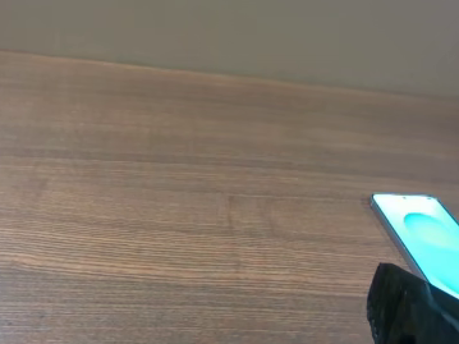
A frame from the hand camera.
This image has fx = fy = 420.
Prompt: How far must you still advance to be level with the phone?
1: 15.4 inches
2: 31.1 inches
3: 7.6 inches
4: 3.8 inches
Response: 3: 7.6 inches

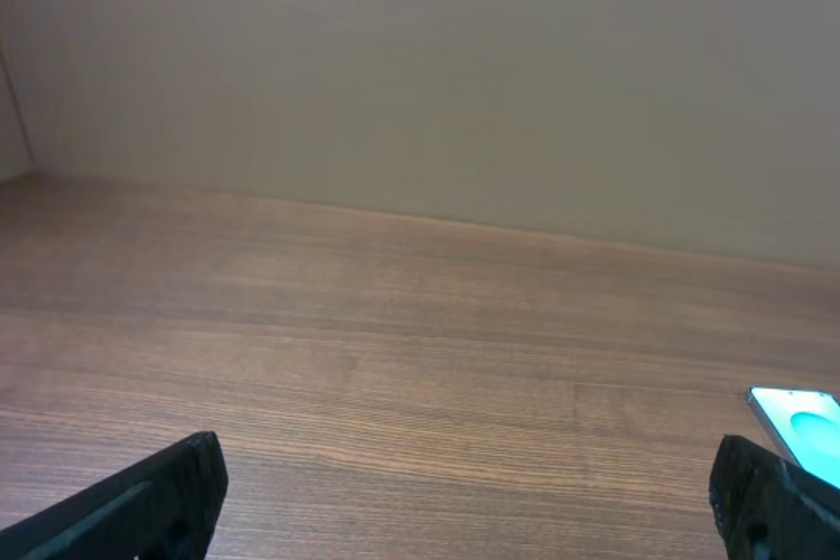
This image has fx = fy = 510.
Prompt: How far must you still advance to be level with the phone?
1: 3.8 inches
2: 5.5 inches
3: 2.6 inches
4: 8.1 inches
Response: 4: 8.1 inches

